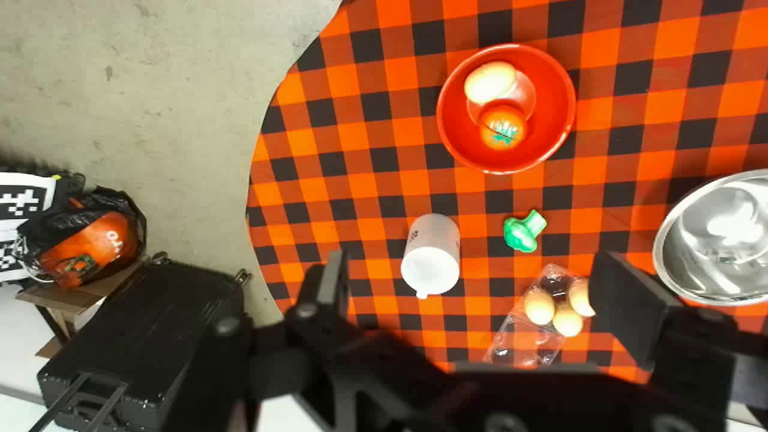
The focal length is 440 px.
straight-line distance the beige egg at (490,82) to the white mug at (431,254) = 240 mm
the white mug longest visible dimension = 130 mm
depth at the green broccoli = 652 mm
estimated width of the green broccoli = 53 mm
the white mug breadth = 79 mm
